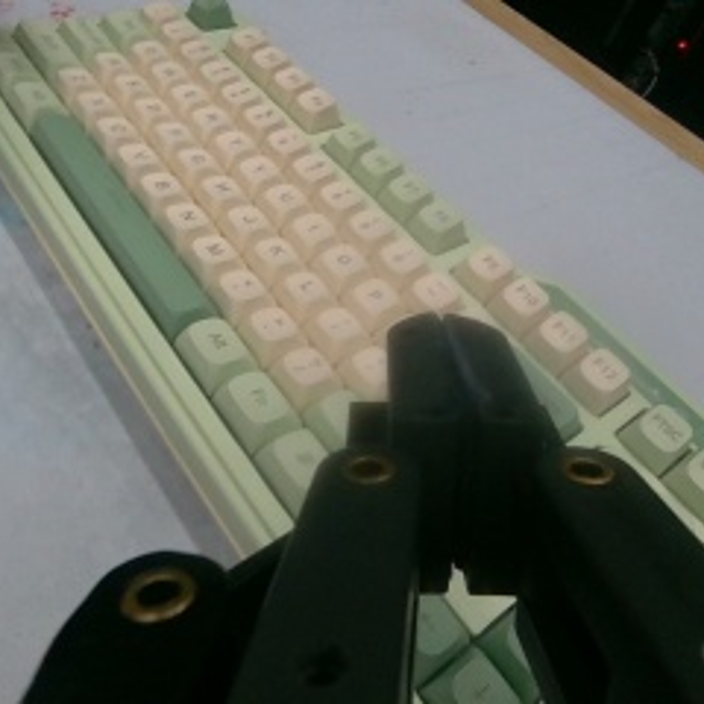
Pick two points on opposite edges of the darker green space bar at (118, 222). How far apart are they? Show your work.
Physical size ≈ 1.7 cm
Edge pixels: (98, 237), (139, 208)
Apparent size = √((139 - 98)² + (237 - 208)²) = 50 px
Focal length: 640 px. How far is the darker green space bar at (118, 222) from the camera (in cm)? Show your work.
Depth = focal length · physical size / apparent size = 640 · 1.7 / 50 = 21.8 cm
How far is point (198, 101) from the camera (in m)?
0.268
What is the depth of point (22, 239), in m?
0.236
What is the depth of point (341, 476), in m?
0.072
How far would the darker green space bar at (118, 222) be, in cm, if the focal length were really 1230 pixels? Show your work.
Depth = focal length · physical size / apparent size = 1230 · 1.7 / 50 = 41.8 cm
